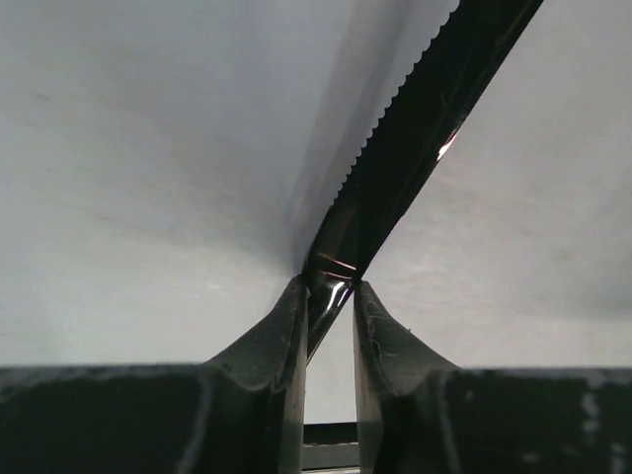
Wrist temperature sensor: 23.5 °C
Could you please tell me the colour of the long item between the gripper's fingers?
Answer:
The long item is black.
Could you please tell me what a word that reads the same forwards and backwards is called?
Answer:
A palindrome.
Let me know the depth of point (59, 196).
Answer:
approximately 119 mm
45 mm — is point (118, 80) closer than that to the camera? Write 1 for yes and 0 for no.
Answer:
0
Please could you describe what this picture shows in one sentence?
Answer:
Two dark gripper fingers are pinching a shiny black knife with a serrated edge above a pale surface.
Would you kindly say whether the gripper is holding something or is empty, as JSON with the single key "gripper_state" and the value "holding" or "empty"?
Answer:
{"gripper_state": "holding"}
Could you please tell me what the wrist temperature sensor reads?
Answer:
The wrist temperature sensor reads 23.5 °C.
